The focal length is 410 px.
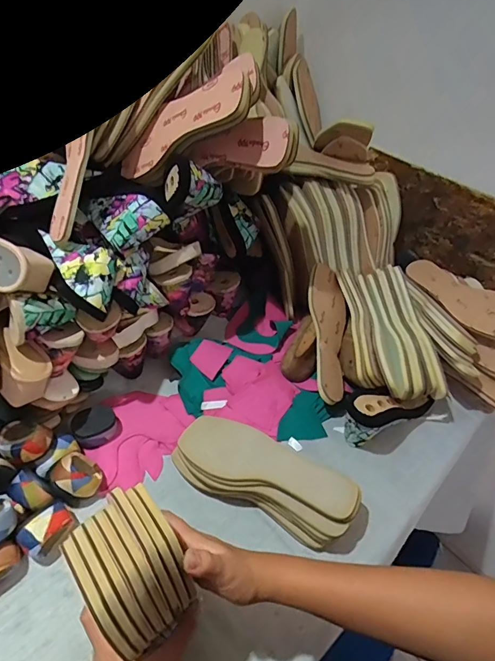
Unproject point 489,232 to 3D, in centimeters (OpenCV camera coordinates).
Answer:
(42.5, -17.2, 72.4)

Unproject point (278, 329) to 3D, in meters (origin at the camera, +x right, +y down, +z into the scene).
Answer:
(0.056, -0.002, 0.759)

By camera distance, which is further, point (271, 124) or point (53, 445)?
point (53, 445)

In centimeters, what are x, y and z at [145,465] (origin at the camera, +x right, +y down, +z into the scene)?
(-14.8, 19.6, 60.0)

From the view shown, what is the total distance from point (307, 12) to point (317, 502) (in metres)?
0.82

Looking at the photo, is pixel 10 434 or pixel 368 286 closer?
pixel 10 434

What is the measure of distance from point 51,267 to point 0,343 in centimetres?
11.3

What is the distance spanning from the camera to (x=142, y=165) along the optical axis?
0.57m

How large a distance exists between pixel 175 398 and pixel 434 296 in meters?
0.48

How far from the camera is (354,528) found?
562 mm

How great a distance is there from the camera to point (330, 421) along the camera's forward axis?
67.2cm

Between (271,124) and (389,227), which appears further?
(389,227)

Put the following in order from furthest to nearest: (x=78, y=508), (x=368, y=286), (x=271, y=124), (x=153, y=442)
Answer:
(x=368, y=286) → (x=153, y=442) → (x=78, y=508) → (x=271, y=124)

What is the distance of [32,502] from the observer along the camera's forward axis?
520 mm

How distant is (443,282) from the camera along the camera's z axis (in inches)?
29.03

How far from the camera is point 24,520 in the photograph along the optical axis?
0.51 m

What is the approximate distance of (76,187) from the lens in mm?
518

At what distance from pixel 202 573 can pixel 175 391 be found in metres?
0.39

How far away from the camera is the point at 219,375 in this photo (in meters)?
0.70

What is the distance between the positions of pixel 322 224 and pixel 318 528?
1.623 feet

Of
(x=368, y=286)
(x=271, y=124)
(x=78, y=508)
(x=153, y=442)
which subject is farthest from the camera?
(x=368, y=286)

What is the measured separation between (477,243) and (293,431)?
480mm

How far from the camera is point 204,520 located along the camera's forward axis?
1.835 feet
